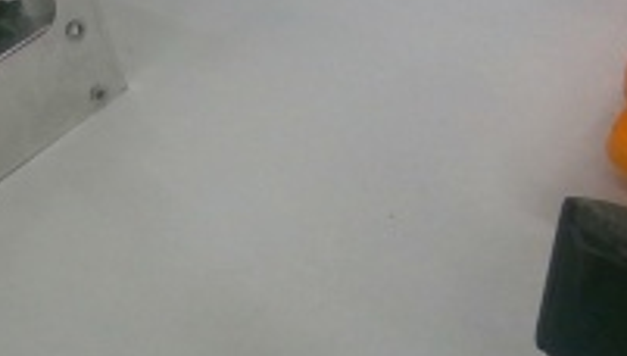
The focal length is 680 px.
What's the straight distance from the spot at (73, 20) over to the spot at (456, 201)?
1. 15 cm
2. 22 cm
3. 11 cm
4. 32 cm
1. 15 cm
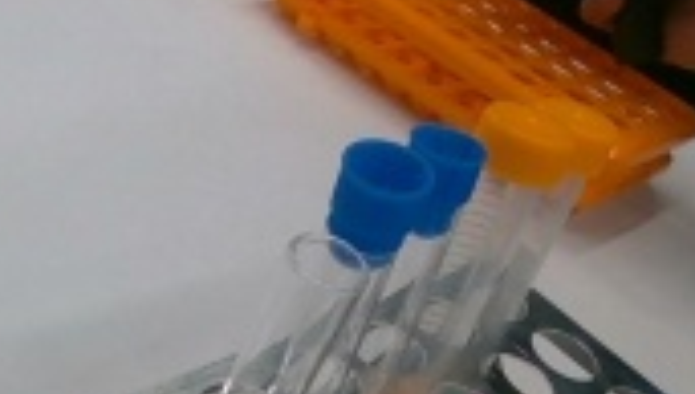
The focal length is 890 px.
What's the straight distance from the spot at (14, 50) over to the orange rack at (473, 30)?
1. 15 cm
2. 38 cm
3. 24 cm
3. 24 cm
